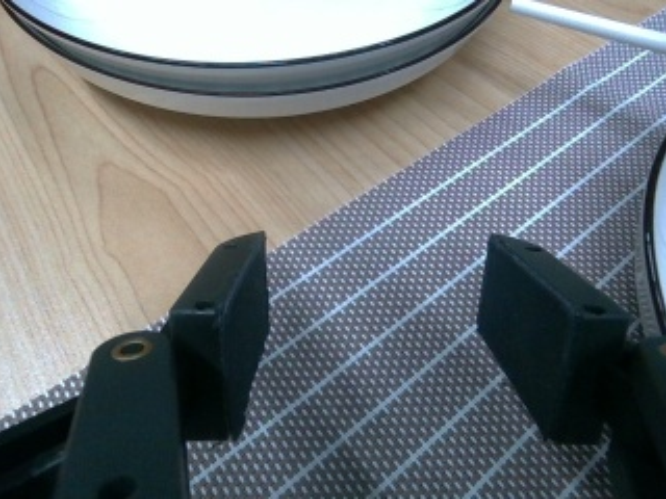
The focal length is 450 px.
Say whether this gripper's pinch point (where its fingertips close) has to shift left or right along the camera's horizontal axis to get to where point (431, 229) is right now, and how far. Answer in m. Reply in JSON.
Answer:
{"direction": "right", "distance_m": 0.021}

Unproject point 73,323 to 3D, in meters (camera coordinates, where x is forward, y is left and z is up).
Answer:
(0.115, 0.066, -0.019)

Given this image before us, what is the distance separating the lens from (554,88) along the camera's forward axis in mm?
167

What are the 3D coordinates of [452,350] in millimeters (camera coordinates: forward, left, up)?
(114, -30, -25)

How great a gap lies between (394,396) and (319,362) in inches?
0.77

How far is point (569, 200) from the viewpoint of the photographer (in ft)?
0.459

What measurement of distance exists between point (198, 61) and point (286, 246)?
5.2 cm

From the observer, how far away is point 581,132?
15.6 centimetres

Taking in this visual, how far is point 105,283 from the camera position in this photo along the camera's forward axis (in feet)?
0.397

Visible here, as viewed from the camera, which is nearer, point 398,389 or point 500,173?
point 398,389

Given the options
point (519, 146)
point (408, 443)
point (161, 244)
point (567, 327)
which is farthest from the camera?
point (519, 146)

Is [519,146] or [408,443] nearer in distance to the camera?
[408,443]

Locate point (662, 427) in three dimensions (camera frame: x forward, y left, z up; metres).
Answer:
(0.053, -0.038, -0.021)

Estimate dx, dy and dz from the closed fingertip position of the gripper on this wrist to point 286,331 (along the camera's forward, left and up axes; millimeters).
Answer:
(3, 20, -15)

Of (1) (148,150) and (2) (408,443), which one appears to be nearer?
(2) (408,443)

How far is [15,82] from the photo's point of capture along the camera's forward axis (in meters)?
0.161

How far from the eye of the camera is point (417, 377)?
11.0cm

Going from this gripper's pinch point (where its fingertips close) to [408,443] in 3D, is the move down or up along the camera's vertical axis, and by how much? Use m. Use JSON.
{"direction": "down", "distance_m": 0.038}

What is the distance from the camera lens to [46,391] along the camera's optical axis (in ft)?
0.348

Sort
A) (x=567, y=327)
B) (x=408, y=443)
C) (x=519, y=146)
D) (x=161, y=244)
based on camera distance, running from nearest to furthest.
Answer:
(x=567, y=327) → (x=408, y=443) → (x=161, y=244) → (x=519, y=146)

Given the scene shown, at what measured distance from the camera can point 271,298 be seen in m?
0.120

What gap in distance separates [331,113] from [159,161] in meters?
0.060

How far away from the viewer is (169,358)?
6.4cm

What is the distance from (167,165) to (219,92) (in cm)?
3.8

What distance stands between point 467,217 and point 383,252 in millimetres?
29

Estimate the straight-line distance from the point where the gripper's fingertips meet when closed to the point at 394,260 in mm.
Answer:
18

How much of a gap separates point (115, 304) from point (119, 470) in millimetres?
81
